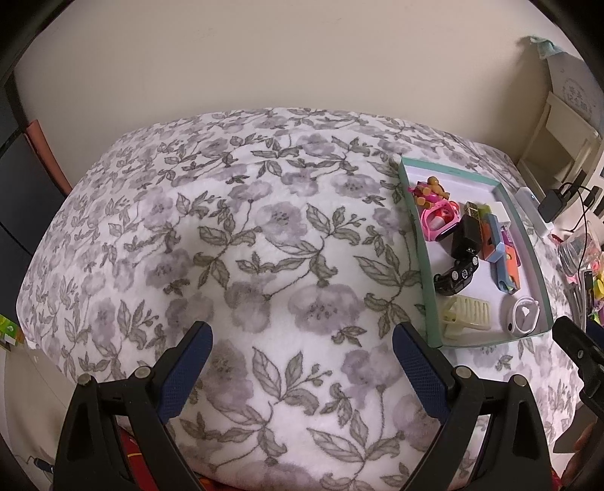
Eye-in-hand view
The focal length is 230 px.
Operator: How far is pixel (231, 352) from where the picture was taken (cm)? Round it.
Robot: Depth: 22 cm.
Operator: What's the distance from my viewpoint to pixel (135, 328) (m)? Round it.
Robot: I'd estimate 0.23 m.
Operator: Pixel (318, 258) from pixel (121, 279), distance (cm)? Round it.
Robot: Roughly 28 cm.
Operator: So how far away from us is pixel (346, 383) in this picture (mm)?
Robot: Maybe 199 mm.
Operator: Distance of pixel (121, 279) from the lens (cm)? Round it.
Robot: About 26 cm from the camera.
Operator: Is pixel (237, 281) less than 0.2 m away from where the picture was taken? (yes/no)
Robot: no
